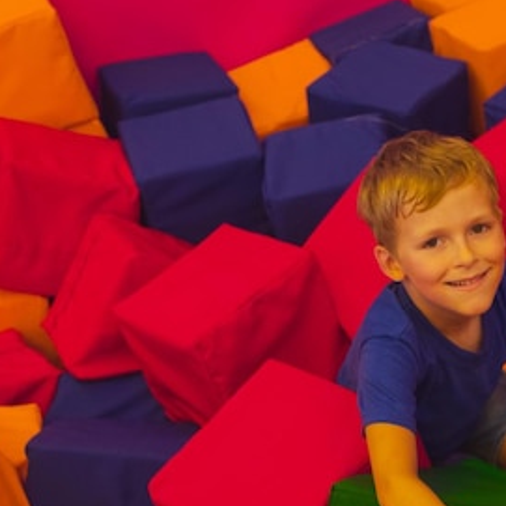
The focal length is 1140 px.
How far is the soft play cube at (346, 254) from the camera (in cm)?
220.7
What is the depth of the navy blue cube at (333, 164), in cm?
252.3
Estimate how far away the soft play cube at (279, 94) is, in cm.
295.9
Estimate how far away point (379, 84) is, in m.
2.771
